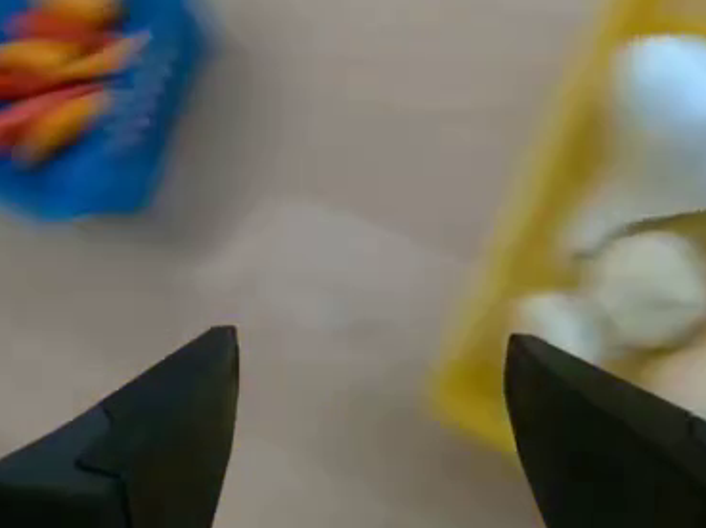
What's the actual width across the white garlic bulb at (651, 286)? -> Around 3.5 cm
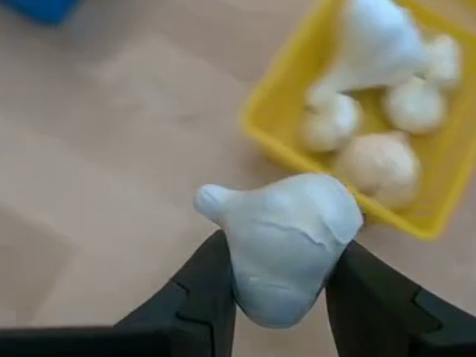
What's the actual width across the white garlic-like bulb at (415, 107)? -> Around 3.4 cm
